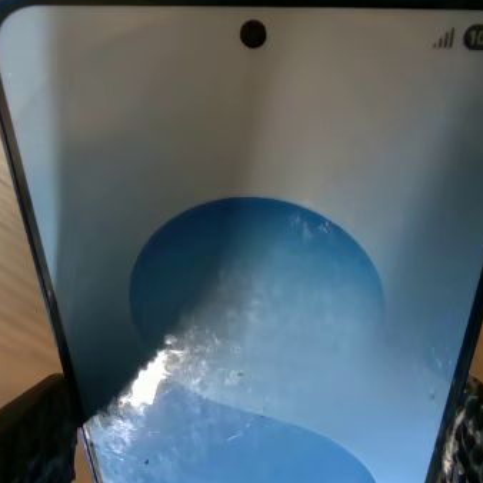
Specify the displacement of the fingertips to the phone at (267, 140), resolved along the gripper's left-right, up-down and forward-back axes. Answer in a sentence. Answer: Travel 1 millimetre right, 56 millimetres up and 7 millimetres back.
